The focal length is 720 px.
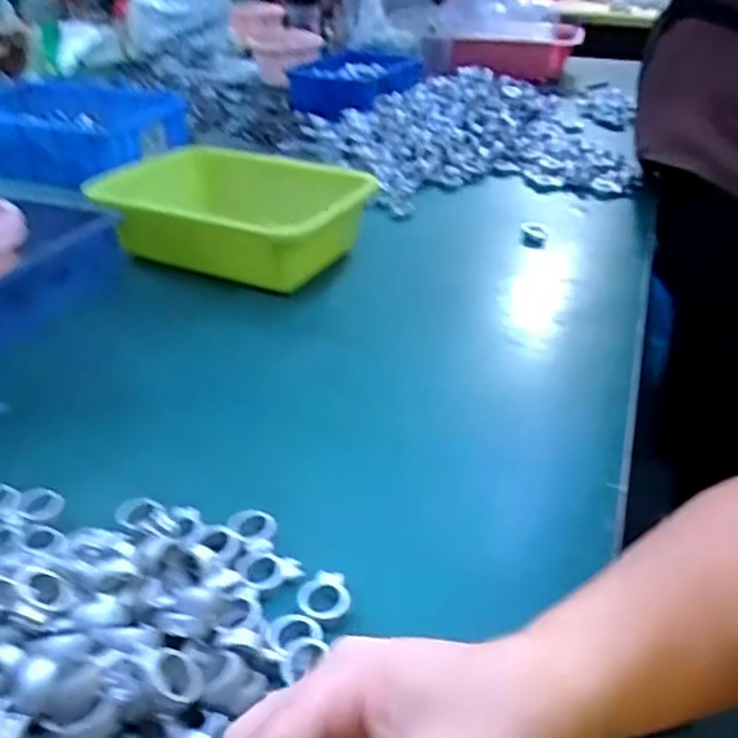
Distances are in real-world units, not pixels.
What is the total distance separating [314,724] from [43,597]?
7.38 inches

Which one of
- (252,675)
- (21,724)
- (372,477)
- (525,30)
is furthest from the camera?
(525,30)

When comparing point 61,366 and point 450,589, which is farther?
point 61,366

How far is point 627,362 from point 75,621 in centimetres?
46.7

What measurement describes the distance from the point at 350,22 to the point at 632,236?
100.1 centimetres

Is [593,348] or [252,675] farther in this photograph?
[593,348]

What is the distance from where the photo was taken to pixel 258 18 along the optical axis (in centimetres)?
155.8

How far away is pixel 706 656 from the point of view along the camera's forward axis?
286 millimetres

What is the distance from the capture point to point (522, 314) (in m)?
0.675

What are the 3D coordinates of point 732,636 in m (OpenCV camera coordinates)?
(0.144, 0.106, 0.287)

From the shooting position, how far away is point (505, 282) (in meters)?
0.711

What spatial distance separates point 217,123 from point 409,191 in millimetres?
446

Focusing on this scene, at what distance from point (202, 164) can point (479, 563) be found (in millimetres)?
547

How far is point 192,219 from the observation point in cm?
67.3

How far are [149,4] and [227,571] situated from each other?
1.535 meters

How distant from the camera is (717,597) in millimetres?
294

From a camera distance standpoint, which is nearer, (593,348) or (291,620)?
(291,620)

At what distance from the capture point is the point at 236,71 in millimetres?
1454

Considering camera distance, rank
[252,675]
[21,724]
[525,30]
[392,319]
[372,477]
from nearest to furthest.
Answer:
1. [21,724]
2. [252,675]
3. [372,477]
4. [392,319]
5. [525,30]

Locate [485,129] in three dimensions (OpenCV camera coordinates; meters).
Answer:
(0.158, -0.324, 0.979)

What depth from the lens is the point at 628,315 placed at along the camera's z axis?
67.6cm

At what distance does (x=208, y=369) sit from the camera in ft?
2.076

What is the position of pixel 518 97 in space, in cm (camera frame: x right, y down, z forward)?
(21.7, -39.5, 105.7)
